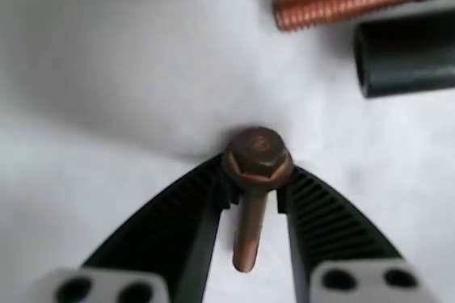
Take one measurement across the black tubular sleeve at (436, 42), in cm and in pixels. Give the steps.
Physical size ≈ 1.8 cm
Edges: (433, 11), (442, 88)
Size in pixels = √((442 - 433)² + (88 - 11)²) = 78 px
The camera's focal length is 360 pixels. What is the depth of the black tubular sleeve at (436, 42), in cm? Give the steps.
Distance from the camera = focal length · physical size / size in pixels = 360 · 1.8 / 78 = 8.3 cm
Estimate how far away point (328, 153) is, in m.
0.121
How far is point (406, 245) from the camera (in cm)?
14.9
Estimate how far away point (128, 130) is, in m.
0.118
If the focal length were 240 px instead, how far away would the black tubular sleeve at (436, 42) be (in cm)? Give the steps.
Distance from the camera = focal length · physical size / size in pixels = 240 · 1.8 / 78 = 5.5 cm
